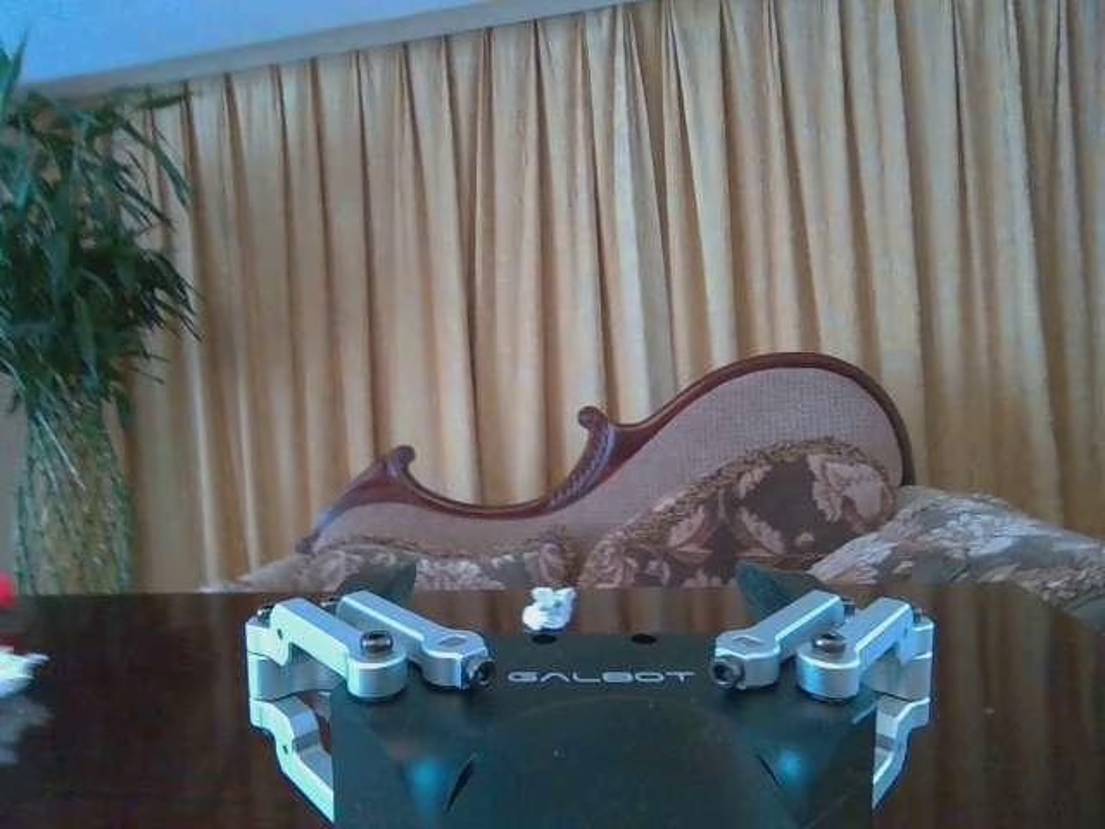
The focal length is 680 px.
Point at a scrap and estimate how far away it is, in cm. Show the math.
Position in the image: (548, 608)
Opposite edges: (525, 608), (572, 608)
Size in pixels = 572 − 525 = 47 px
True size ≈ 3.9 cm
Distance from the camera = focal length × true size / size in pixels = 680 × 3.9 / 47 = 56.4 cm
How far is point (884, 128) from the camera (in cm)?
220.7
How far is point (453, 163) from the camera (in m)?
2.415
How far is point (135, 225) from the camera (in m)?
2.196
